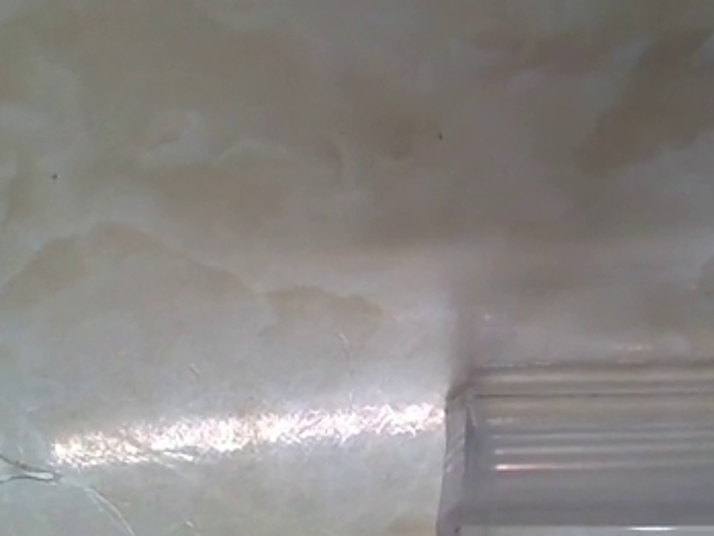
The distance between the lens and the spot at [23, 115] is 0.135 metres.
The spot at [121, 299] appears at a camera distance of 0.143 metres.
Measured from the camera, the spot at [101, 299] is 0.144 metres away.
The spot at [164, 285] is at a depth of 0.141 metres.
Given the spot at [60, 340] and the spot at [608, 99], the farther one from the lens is the spot at [60, 340].
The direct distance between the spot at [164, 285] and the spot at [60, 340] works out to 0.023 metres.
